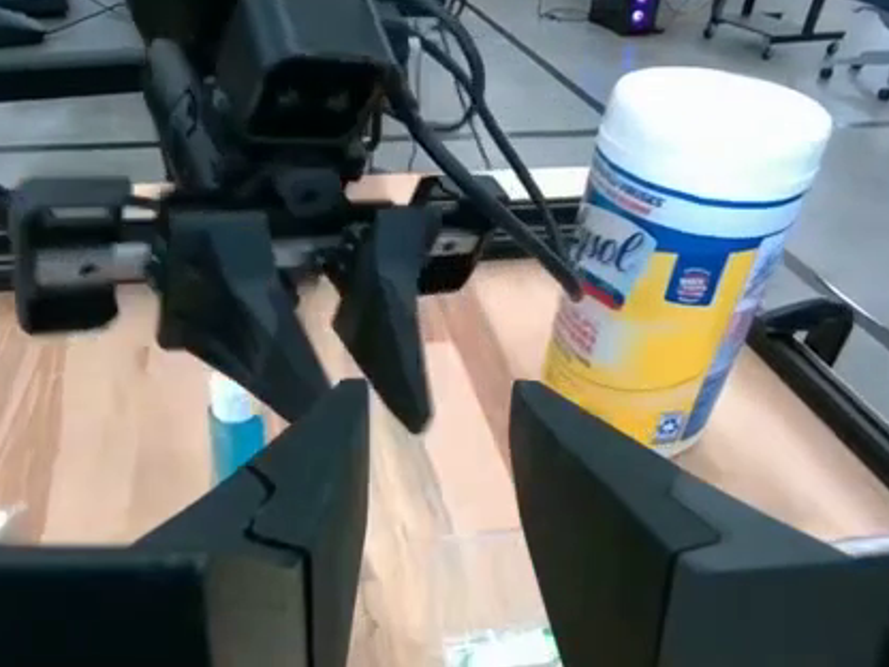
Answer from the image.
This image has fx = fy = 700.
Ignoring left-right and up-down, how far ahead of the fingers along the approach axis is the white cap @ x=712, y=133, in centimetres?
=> 22.9cm
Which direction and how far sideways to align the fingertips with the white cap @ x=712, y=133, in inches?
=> right: 5.7in
